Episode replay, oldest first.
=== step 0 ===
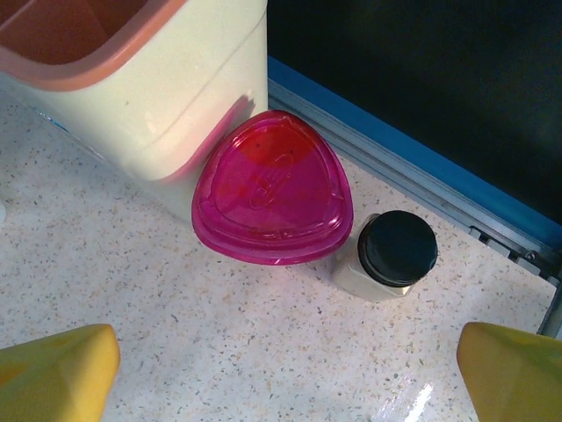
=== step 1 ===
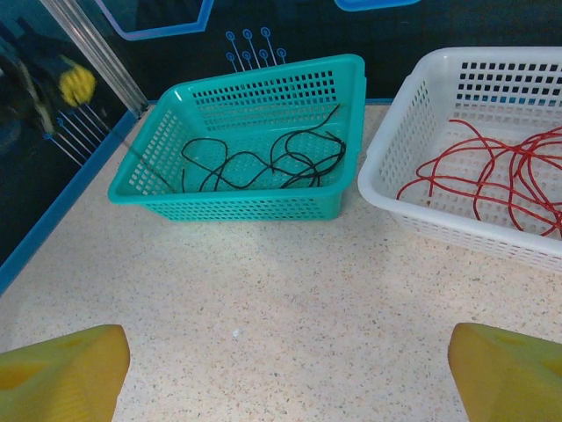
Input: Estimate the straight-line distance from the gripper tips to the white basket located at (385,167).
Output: 12.9 inches
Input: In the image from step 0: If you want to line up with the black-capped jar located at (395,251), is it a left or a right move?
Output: Right
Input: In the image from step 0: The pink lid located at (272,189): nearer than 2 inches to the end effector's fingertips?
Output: Nope
